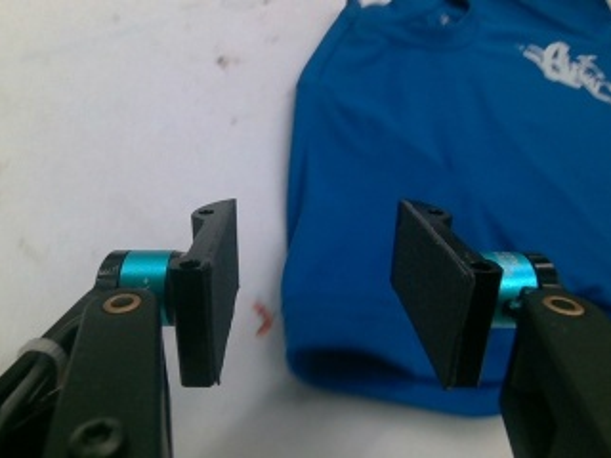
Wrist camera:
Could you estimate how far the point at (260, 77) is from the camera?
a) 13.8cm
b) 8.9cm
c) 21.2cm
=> c)
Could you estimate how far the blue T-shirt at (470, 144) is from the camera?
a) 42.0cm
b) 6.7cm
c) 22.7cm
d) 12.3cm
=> c)
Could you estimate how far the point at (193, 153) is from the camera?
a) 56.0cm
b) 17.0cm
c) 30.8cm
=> b)
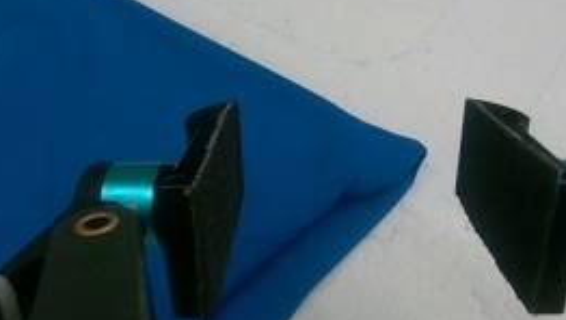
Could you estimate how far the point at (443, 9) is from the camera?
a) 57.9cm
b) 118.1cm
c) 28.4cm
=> c)
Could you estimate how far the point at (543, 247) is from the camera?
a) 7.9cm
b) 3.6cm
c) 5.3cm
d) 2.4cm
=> a)
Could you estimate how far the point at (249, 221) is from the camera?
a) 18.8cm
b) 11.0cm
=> a)
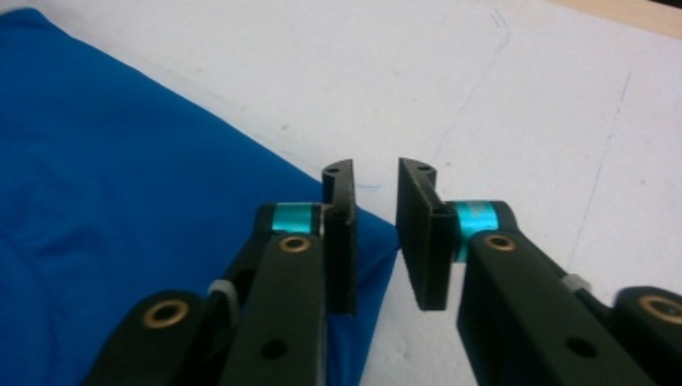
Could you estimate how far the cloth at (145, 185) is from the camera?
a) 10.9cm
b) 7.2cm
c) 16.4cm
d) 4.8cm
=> c)
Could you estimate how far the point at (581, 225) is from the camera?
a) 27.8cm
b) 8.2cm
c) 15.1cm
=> c)
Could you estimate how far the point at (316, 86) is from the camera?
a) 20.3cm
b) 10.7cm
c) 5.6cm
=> a)
